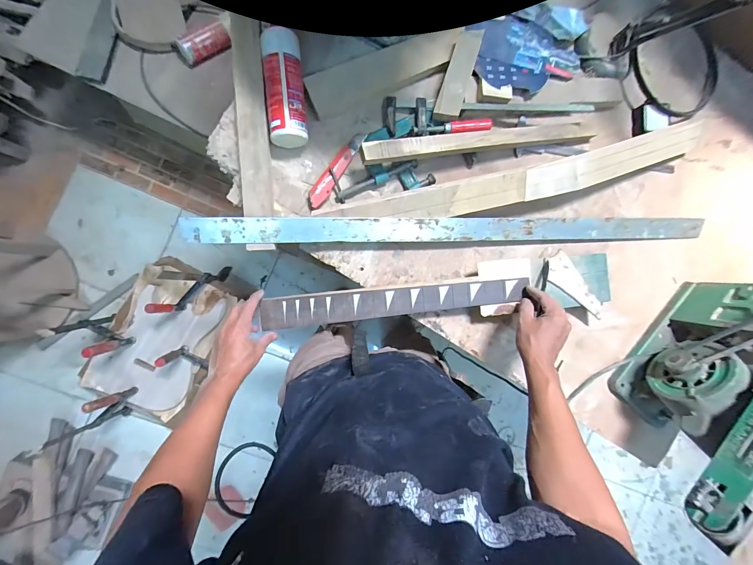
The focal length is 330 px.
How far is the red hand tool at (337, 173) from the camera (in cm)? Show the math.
Edge pixels: (364, 133), (310, 210)
Physical span across the line of sight ≈ 18.1 cm
Span in the image = √((364 - 310)² + (210 - 133)²) = 94 px
Distance = focal length × physical span / span in the image = 330 × 18.1 / 94 = 63.5 cm
